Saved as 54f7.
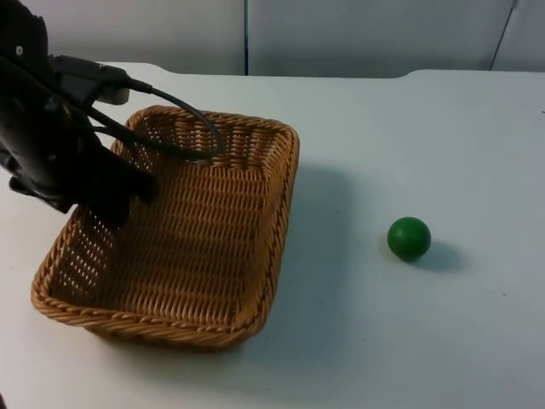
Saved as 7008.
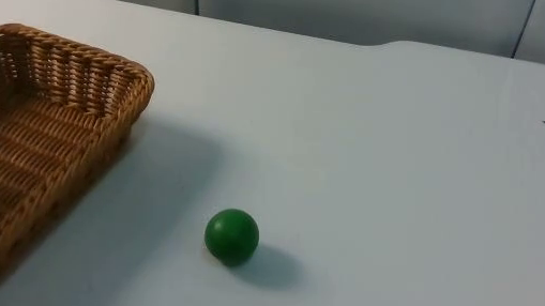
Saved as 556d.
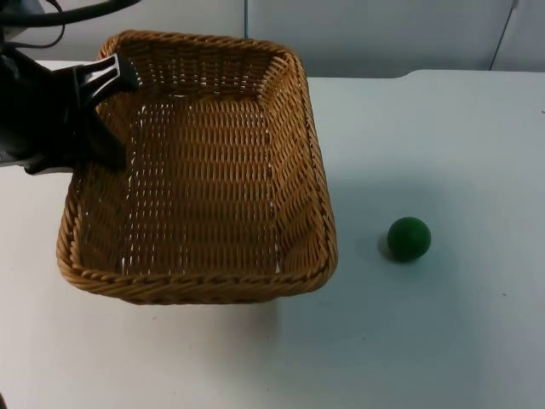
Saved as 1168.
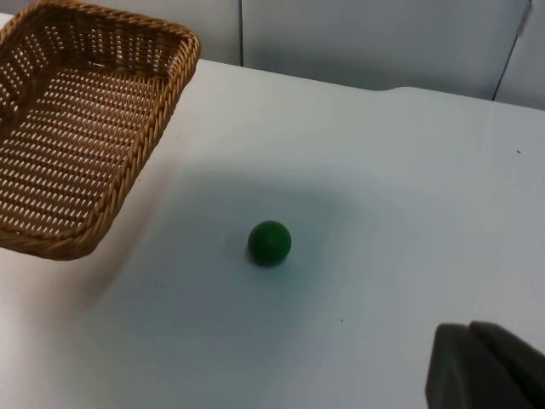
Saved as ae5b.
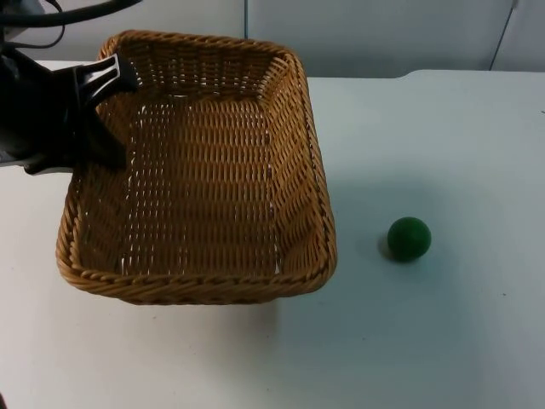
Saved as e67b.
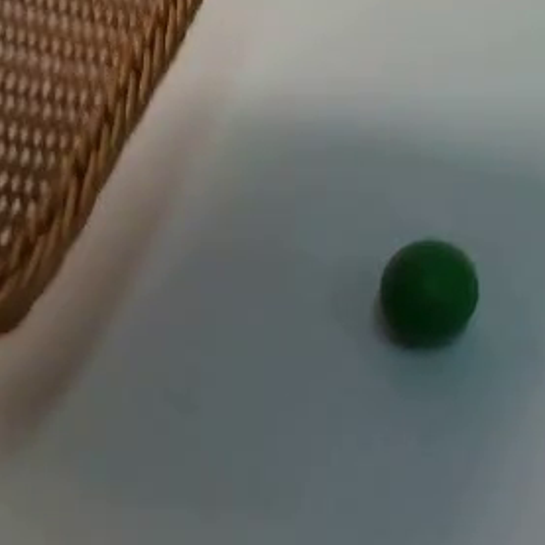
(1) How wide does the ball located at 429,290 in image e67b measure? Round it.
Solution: 0.04 m
